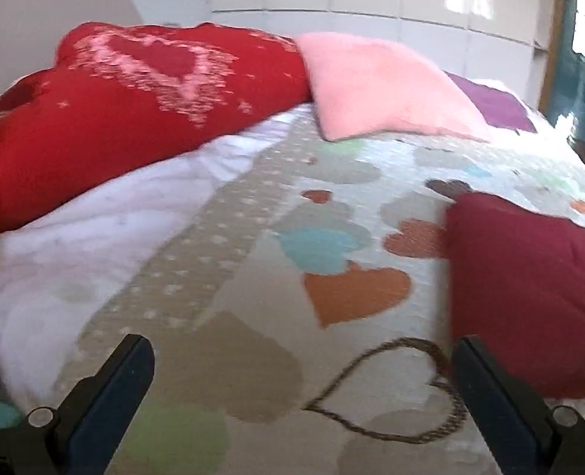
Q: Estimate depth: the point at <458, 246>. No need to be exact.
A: 0.36m
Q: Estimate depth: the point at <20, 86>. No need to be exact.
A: 0.80m
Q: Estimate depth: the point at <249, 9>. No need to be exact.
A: 2.04m
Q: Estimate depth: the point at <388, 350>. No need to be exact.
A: 0.30m
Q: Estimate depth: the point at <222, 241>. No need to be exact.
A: 0.42m
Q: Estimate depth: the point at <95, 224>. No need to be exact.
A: 0.44m
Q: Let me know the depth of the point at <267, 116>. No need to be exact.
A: 0.78m
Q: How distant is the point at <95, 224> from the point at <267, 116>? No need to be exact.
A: 0.47m
